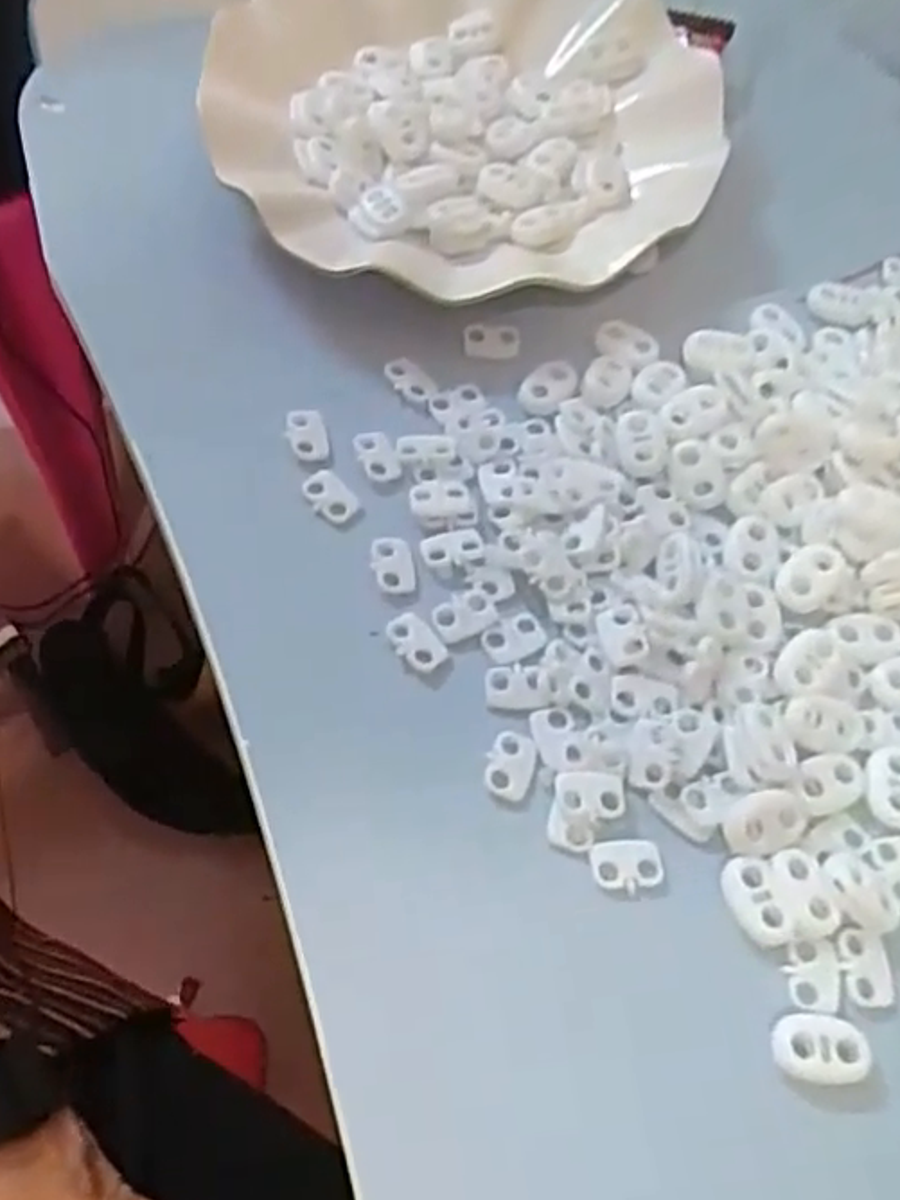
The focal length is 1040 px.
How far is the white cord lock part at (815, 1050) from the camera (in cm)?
23.9
